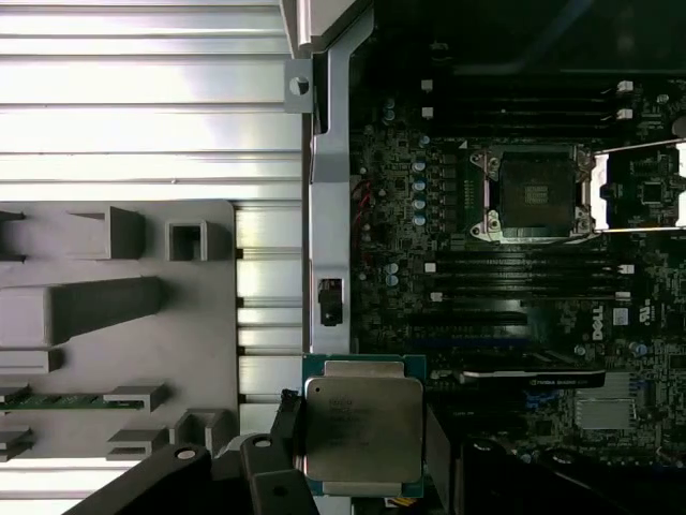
Determine whether the point at (x=459, y=118) is located at a distance greater than 69 cm from the camera. Return a boolean.
Answer:
false
From where the camera stands, is the point at (x=637, y=374) or the cpu at (x=360, y=426) closer?
Answer:
the cpu at (x=360, y=426)
Estimate how far from the lens the point at (x=261, y=368) is. Answer in cm. No need to be exact.
Answer:
~35 cm
In three-dimensional space, how far apart are the point at (x=637, y=374) and the cpu at (x=360, y=426)? Answer in cm. No need to be exact.
Answer:
~29 cm
Depth reading at the point at (x=41, y=309)? Answer in cm. No need to be exact.
Answer:
~20 cm
Compute the depth of the point at (x=35, y=150) in camera coordinates. Answer in cm. No need to be exact.
Answer:
~34 cm
